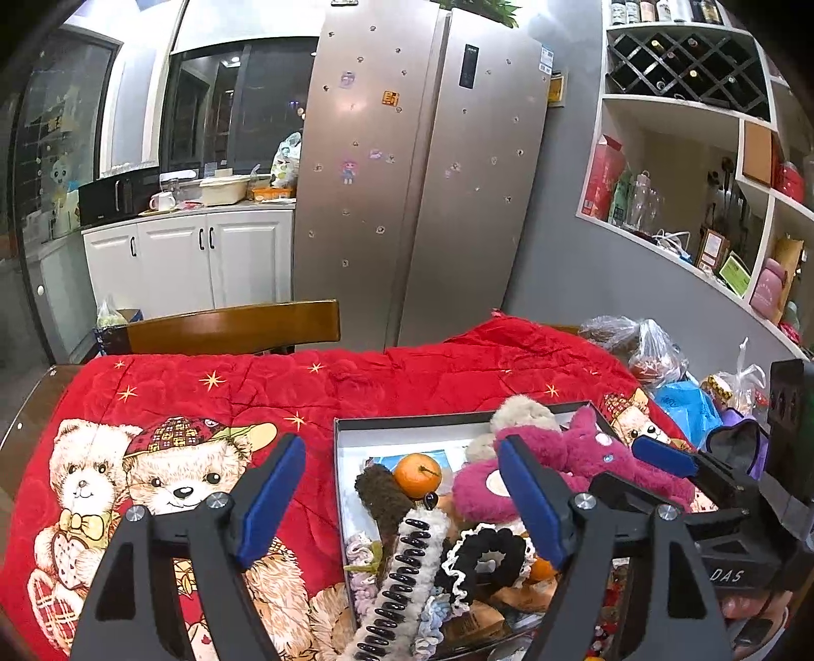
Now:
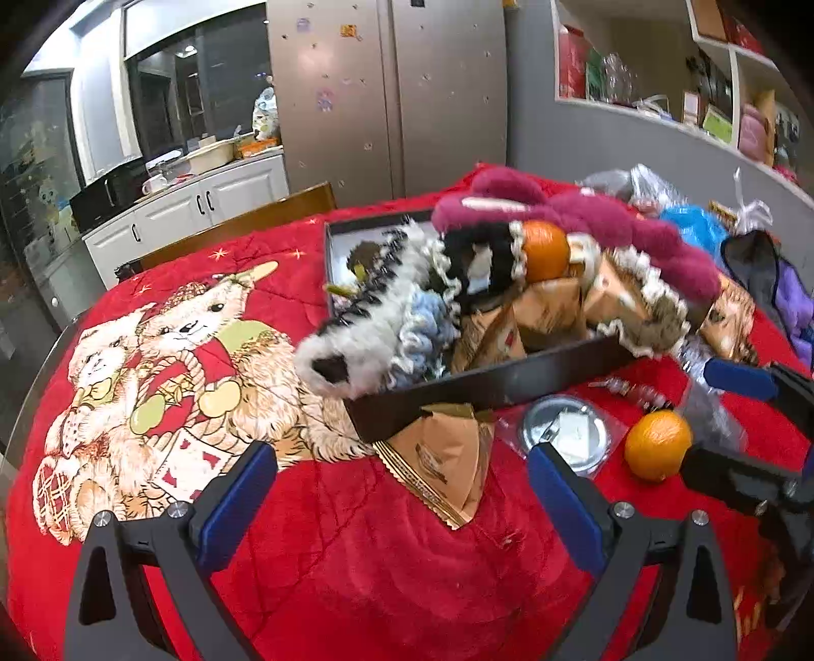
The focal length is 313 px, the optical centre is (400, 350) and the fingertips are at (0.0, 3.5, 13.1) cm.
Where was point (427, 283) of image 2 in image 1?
[438, 577]
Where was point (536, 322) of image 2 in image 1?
[518, 604]
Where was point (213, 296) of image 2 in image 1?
[207, 459]
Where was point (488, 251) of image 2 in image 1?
[499, 553]
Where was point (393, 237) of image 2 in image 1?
[416, 528]
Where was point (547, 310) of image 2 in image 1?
[530, 600]
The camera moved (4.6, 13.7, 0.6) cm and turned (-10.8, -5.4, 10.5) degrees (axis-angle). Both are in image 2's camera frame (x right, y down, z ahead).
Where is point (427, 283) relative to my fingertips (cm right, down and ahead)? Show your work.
Same point in image 1: (438, 577)
Lens distortion: too large to triangulate
Depth by eye ≈ 15.3 cm
Right of the camera = (x − centre x) × depth ÷ focal length = (427 − 400) × 15.3 ÷ 313 = 1.3 cm
Down from the camera = (y − centre y) × depth ÷ focal length = (283 − 350) × 15.3 ÷ 313 = -3.3 cm
From the fingertips = (right, down, depth) − fingertips = (1.3, -3.3, 15.3) − (0.0, 3.5, 13.1) = (1.3, -6.8, 2.2) cm
Between the fingers? no
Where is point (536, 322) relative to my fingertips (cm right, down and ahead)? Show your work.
Same point in image 1: (518, 604)
Lens distortion: too large to triangulate
Depth by eye ≈ 15.7 cm
Right of the camera ≈ 7.4 cm
Down from the camera ≈ -1.5 cm
From the fingertips = (right, down, depth) − fingertips = (7.4, -1.5, 15.7) − (0.0, 3.5, 13.1) = (7.4, -5.0, 2.6) cm
Between the fingers? no
